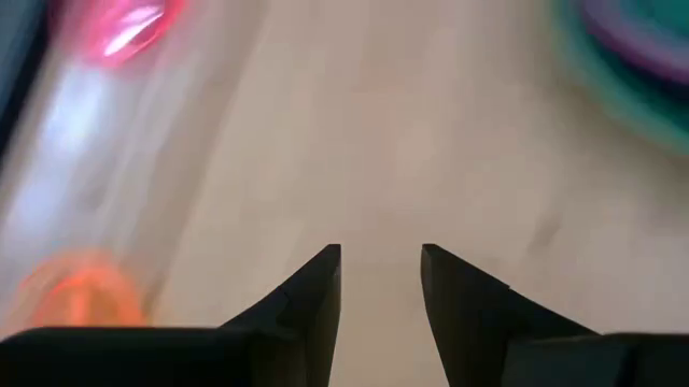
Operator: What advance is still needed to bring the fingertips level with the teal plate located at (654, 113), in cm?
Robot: 7.4
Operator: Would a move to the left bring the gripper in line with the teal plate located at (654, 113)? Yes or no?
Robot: No
